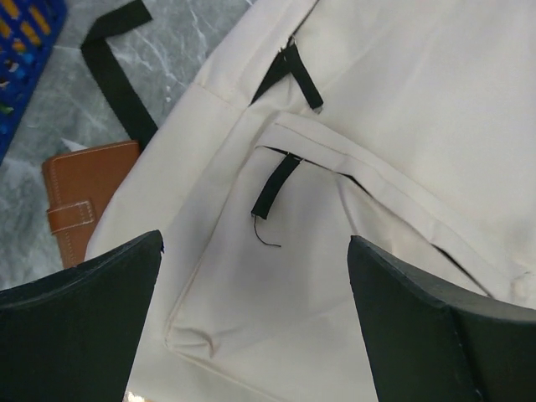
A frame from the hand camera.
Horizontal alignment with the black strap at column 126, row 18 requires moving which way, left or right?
Left

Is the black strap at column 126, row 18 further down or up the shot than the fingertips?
Up

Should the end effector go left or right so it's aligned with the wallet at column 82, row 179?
Left

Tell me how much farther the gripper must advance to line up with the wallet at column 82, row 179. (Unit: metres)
0.100 metres

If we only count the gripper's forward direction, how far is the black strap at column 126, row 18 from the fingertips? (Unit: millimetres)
239 millimetres

